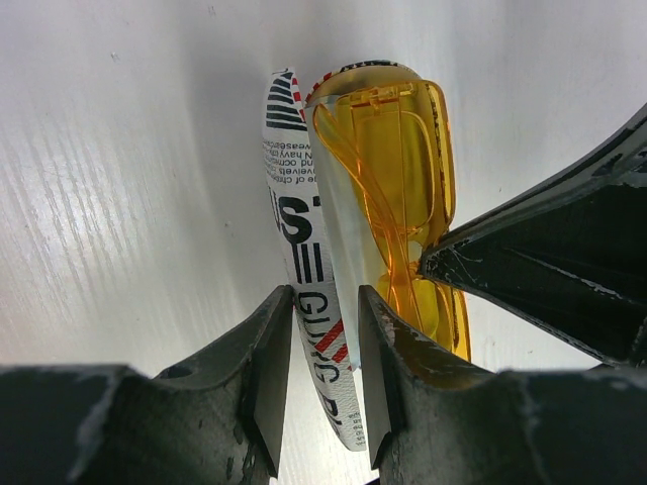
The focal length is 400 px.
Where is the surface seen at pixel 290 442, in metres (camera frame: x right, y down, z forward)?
(-0.023, 0.115, 0.226)

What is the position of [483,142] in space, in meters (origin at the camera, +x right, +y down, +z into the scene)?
(0.089, -0.057, 0.228)

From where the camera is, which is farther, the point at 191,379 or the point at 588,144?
the point at 588,144

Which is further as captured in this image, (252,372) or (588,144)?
(588,144)

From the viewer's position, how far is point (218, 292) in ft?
0.620

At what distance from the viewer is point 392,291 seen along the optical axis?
170 millimetres

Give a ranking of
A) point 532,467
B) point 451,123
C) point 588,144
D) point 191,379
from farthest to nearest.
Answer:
point 588,144
point 451,123
point 191,379
point 532,467

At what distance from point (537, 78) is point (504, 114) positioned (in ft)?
0.102

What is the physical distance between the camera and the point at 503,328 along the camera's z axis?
0.272 meters

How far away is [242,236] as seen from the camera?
18.7 cm

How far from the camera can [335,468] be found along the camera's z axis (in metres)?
0.243

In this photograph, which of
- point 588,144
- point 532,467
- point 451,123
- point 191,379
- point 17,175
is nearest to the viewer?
point 532,467

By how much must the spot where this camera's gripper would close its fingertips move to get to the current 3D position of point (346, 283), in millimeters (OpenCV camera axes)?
(9, -2, 13)

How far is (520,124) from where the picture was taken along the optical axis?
0.772ft

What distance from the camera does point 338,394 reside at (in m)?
0.150

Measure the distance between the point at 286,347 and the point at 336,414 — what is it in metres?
0.050

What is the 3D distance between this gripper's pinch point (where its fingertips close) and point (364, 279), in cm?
2.4

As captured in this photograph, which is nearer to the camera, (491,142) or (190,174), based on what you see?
(190,174)

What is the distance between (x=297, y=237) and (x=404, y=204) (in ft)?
0.172

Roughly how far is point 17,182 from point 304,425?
0.602ft

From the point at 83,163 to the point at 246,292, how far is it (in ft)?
0.292

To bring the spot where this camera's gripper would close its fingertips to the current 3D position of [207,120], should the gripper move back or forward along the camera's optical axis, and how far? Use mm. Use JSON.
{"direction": "forward", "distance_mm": 20}

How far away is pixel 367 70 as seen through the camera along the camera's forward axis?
0.162 meters

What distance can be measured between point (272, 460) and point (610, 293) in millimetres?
114

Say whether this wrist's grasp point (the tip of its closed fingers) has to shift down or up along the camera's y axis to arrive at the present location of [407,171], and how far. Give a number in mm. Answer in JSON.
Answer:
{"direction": "up", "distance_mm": 47}

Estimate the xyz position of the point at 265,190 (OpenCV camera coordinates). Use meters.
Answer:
(-0.030, -0.024, 0.186)

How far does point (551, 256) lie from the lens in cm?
13.4
